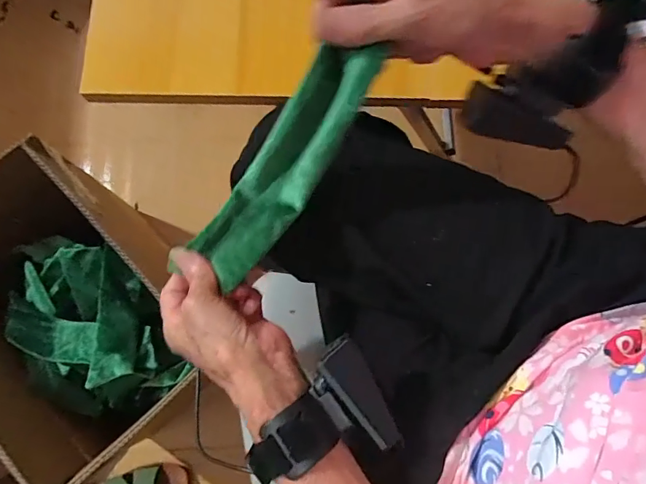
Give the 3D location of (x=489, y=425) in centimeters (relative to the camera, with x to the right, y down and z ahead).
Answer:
(11.0, 12.2, 29.4)

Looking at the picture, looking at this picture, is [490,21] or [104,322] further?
[104,322]

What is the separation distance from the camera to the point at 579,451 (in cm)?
23.7

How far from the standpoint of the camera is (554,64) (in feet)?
0.79

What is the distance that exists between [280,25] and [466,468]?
39.6cm

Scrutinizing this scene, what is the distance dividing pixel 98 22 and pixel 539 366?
473 mm

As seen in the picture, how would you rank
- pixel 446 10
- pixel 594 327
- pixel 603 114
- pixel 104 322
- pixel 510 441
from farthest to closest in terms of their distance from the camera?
pixel 104 322, pixel 594 327, pixel 510 441, pixel 603 114, pixel 446 10

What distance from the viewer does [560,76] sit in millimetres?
247

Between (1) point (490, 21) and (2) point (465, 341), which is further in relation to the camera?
(2) point (465, 341)

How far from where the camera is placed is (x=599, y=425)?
0.24 m

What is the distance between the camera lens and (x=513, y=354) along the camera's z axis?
12.85 inches

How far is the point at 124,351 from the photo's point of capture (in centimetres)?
58.2

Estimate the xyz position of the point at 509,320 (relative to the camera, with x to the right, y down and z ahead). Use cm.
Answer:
(13.9, 5.9, 32.9)

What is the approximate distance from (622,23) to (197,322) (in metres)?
0.29

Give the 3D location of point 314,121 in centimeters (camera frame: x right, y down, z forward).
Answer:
(-0.6, -7.8, 28.7)

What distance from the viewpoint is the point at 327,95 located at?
0.906 feet

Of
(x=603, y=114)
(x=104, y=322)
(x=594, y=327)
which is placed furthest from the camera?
(x=104, y=322)

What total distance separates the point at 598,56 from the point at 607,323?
0.18 metres

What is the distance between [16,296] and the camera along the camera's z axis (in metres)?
0.65

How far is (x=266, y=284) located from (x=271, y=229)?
0.466 ft

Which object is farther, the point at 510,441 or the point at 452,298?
the point at 452,298

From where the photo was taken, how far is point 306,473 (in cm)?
25.5

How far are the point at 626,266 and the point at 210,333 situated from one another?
300 millimetres
